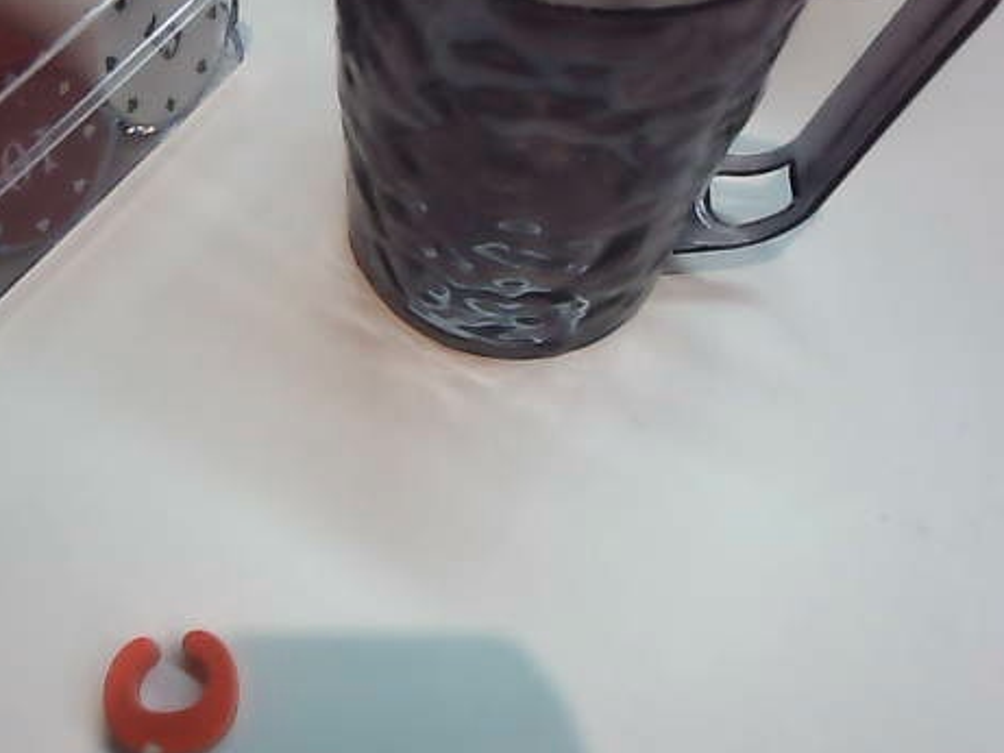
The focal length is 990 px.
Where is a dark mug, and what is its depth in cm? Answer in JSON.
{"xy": [558, 62], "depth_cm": 13.1}
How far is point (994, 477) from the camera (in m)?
0.20
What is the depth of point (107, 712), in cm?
17.9
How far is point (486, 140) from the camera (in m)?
0.15
